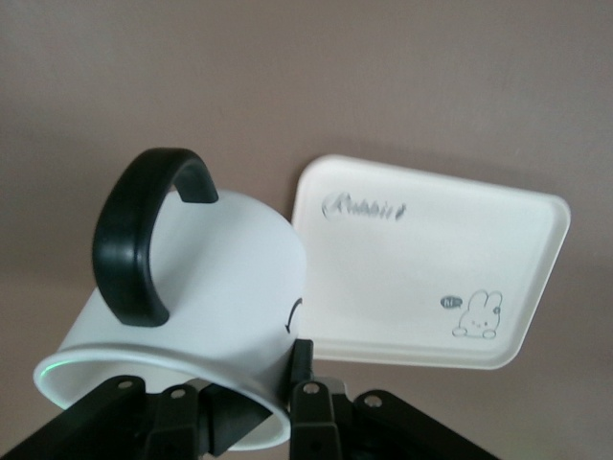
Depth-wise, how much farther is the point at (495, 308) than the point at (97, 425), in cm? Looks like 34.7 centimetres.
For this image, determine the depth of the point at (482, 417). [cm] Approximately 49.5 centimetres.
The point at (436, 359): how much farther than the point at (100, 279), in cm? My estimate is 35.2 centimetres.
Tell me the distance from the viewpoint to the point at (13, 219). [cm] Looks like 33.5 centimetres.
In the actual world, the point at (97, 425) is how far from the point at (482, 417), in cm? Best guess: 53.1 centimetres.
